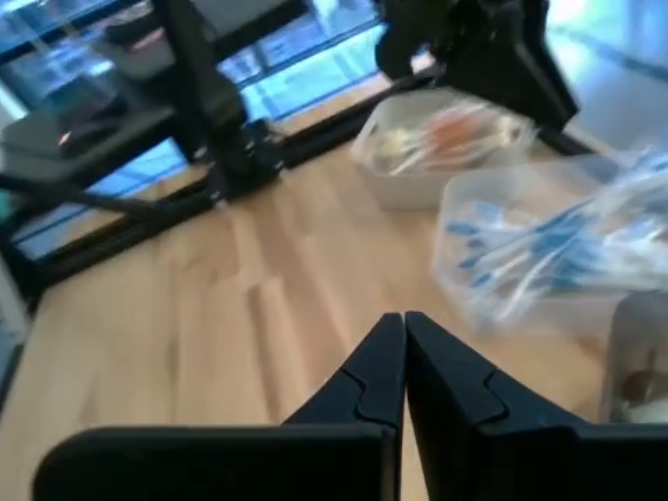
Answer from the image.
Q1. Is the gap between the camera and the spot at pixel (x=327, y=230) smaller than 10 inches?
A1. no

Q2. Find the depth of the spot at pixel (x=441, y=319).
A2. Roughly 16.5 inches from the viewpoint.

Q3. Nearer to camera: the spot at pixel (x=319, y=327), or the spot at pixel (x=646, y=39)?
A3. The spot at pixel (x=319, y=327) is nearer.

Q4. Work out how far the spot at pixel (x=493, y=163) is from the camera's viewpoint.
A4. The camera is 17.8 inches from the spot at pixel (x=493, y=163).

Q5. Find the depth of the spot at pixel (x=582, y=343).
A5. Somewhere near 13.7 inches.

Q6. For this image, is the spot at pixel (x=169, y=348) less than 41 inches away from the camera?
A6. yes

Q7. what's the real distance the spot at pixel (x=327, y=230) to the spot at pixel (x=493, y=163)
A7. Around 8.7 inches.

